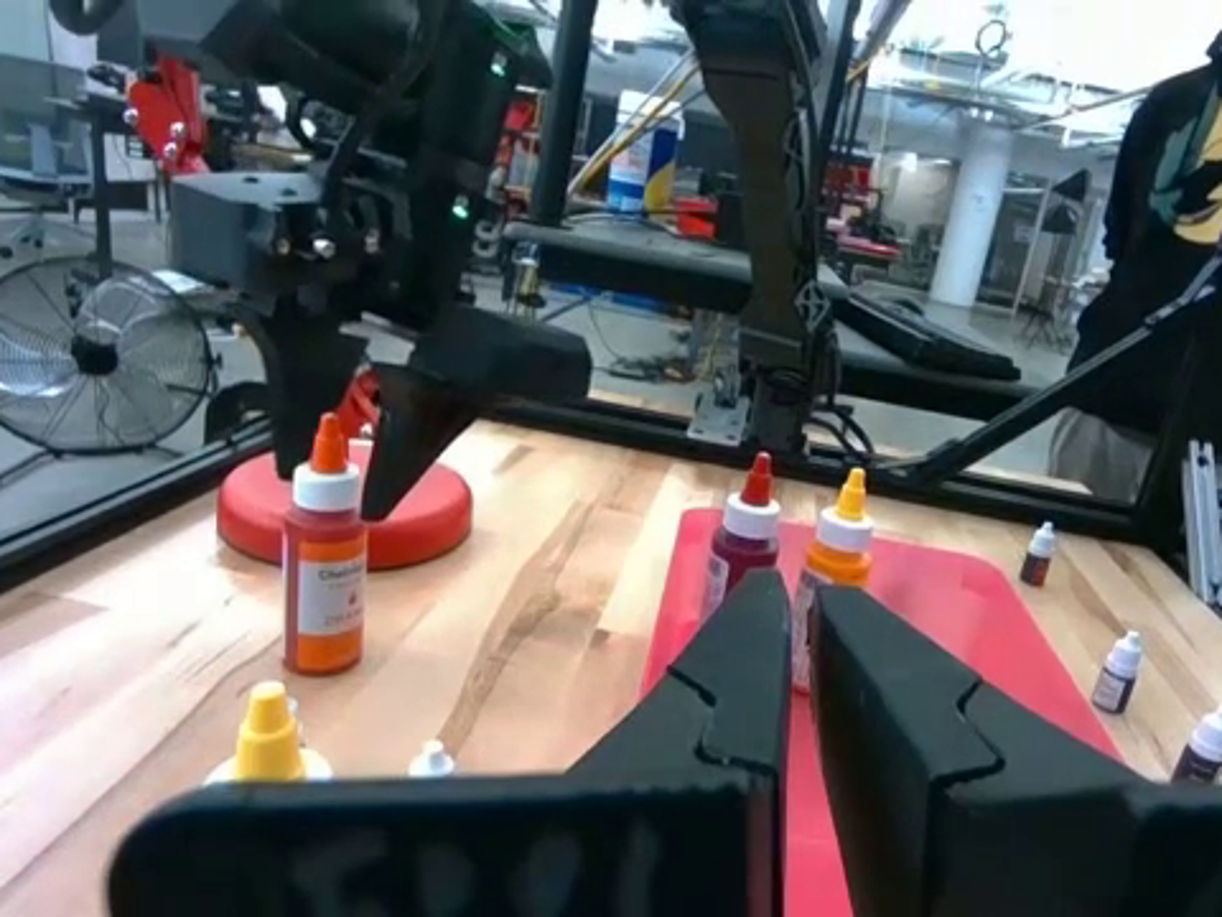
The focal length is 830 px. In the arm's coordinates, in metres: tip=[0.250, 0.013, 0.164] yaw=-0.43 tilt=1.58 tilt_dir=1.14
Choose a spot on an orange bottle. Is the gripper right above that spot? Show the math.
Orange bottle: pixel (327, 533)
Spot straight below the gripper: below the image
Offset right in the image ≈ -0.168 m
Offset up in the image ≈ 0.233 m
Image right, in the arm's axes = (cos(yaw), sin(yaw)) = (cos(-0.43), sin(-0.43)) = (0.909, -0.417)
Image up, in the arm's axes = (-sin(yaw), cos(yaw)) = (0.417, 0.909)
Move = offset right · image right + offset up · image up = -0.168 · (0.909, -0.417) + 0.233 · (0.417, 0.909) = (-0.056, 0.282) m
New position = tip + move = (0.250, 0.013) + (-0.056, 0.282) = (0.194, 0.295) m
Distance to move = √((-0.056)² + 0.282²) = 0.288 m
Lined up (within 0.02 m)? 0.288 ≥ 0.02, so no
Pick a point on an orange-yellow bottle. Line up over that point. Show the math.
Orange-yellow bottle: pixel (836, 559)
Spot straight below the gripper: below the image
Offset right in the image ≈ 0.066 m
Offset up in the image ≈ 0.288 m
Image right, in the arm's axes = (cos(yaw), sin(yaw)) = (cos(-0.43), sin(-0.43)) = (0.909, -0.417)
Image up, in the arm's axes = (-sin(yaw), cos(yaw)) = (0.417, 0.909)
Move = offset right · image right + offset up · image up = 0.066 · (0.909, -0.417) + 0.288 · (0.417, 0.909) = (0.180, 0.234) m
New position = tip + move = (0.250, 0.013) + (0.180, 0.234) = (0.430, 0.247) m
Distance to move = √(0.180² + 0.234²) = 0.295 m
Lined up before the move (within 0.02 m)? 0.295 ≥ 0.02, so no
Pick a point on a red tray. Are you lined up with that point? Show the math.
Red tray: pixel (943, 587)
Spot straight below the gripper: below the image
Offset right in the image ≈ 0.155 m
Offset up in the image ≈ 0.369 m
Image right, in the arm's axes = (cos(yaw), sin(yaw)) = (cos(-0.43), sin(-0.43)) = (0.909, -0.417)
Image up, in the arm's axes = (-sin(yaw), cos(yaw)) = (0.417, 0.909)
Move = offset right · image right + offset up · image up = 0.155 · (0.909, -0.417) + 0.369 · (0.417, 0.909) = (0.295, 0.271) m
New position = tip + move = (0.250, 0.013) + (0.295, 0.271) = (0.545, 0.284) m
Distance to move = √(0.295² + 0.271²) = 0.401 m
Lined up (within 0.02 m)? 0.401 ≥ 0.02, so no
